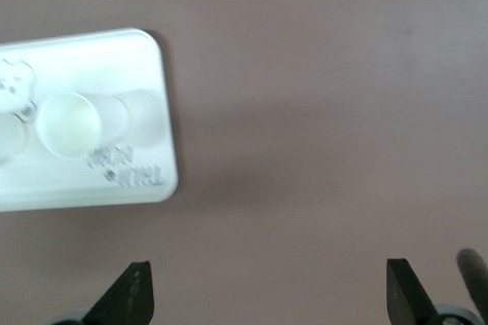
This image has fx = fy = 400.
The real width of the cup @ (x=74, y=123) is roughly 7.0cm.
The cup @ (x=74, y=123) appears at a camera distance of 45.6cm.
